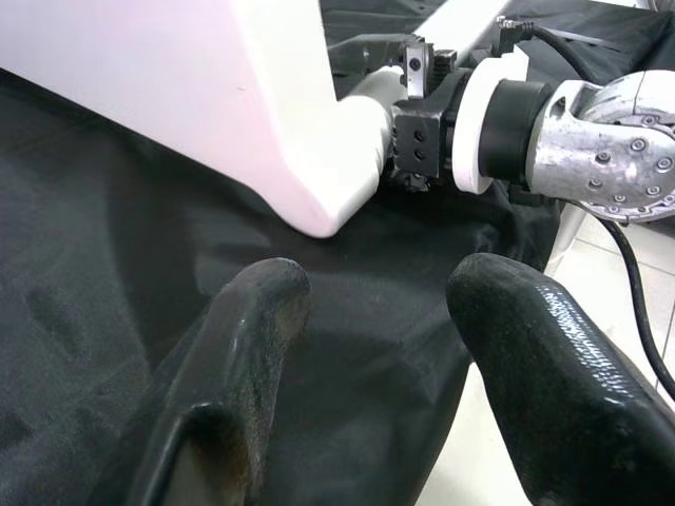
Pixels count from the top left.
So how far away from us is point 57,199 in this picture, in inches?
9 in.

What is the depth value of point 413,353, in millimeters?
181 mm.

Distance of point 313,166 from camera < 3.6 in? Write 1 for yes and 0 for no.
0

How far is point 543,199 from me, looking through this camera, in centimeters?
23 cm.

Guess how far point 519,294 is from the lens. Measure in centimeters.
7 cm.

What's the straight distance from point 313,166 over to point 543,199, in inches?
5 in.

